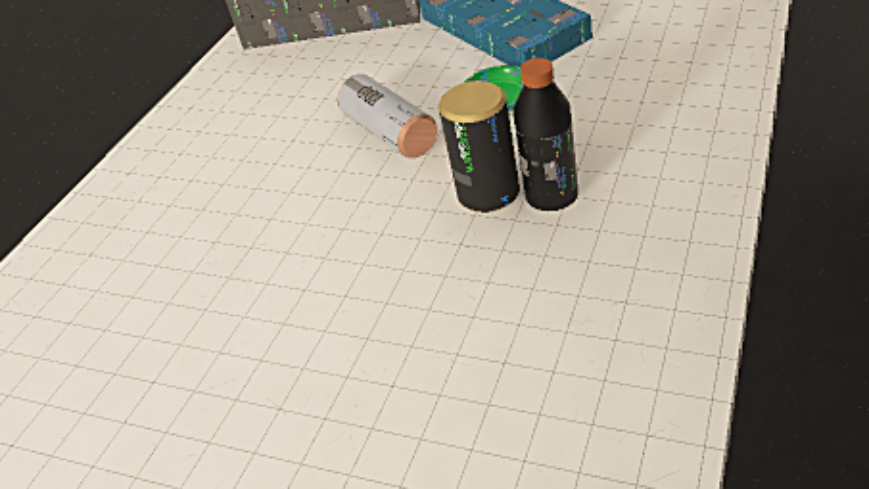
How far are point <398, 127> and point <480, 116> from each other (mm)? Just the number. 161
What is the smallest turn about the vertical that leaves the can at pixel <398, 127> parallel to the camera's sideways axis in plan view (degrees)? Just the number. 53
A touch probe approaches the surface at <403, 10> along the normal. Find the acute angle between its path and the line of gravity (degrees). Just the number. 90
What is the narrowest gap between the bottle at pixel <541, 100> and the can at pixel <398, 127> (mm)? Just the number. 128
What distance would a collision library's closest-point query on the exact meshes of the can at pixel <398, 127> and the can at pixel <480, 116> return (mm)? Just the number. 71
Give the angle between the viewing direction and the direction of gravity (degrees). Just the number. 47
